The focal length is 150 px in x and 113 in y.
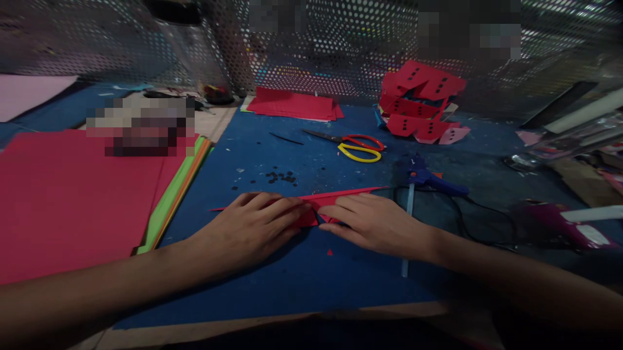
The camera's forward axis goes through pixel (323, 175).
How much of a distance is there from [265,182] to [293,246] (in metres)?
0.14

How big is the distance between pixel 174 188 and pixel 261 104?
0.33 metres

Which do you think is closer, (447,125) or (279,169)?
(279,169)

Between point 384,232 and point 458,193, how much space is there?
20.7cm

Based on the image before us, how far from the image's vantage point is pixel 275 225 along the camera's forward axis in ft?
0.58

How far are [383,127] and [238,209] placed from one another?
424 millimetres

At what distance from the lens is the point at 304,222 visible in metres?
0.22

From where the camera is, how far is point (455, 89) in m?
0.32

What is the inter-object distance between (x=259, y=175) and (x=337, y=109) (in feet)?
1.14

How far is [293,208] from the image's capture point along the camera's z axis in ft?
0.68

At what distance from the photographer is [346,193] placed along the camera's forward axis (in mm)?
269

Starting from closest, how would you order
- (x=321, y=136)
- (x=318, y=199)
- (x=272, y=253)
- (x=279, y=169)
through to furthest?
1. (x=272, y=253)
2. (x=318, y=199)
3. (x=279, y=169)
4. (x=321, y=136)

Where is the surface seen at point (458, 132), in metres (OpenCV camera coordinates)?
(0.345, -0.147, 0.390)

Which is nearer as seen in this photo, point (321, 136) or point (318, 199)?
point (318, 199)

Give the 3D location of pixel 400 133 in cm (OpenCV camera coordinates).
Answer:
(18.6, -13.5, 36.6)

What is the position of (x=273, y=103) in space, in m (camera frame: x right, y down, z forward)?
(-0.135, -0.259, 0.412)

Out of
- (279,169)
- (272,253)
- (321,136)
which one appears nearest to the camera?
(272,253)

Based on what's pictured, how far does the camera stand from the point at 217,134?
1.083 ft

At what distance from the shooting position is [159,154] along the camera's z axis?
32.7 cm

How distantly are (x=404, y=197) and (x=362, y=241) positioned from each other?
0.15 m

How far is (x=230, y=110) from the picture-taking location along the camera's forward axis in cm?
38.3

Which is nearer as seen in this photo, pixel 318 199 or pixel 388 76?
pixel 318 199

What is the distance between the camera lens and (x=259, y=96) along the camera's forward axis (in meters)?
0.41
